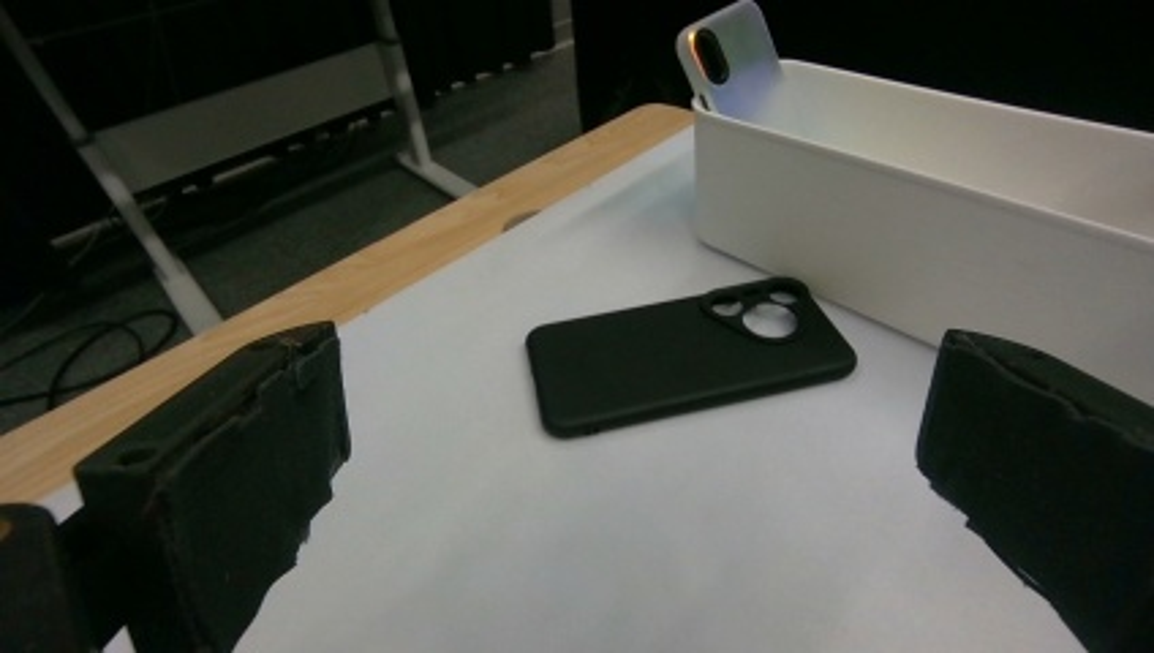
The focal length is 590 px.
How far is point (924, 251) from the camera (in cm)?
28.1
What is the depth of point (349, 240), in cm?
159.7
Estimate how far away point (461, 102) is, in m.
2.250
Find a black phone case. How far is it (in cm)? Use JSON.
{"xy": [654, 360], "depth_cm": 30.8}
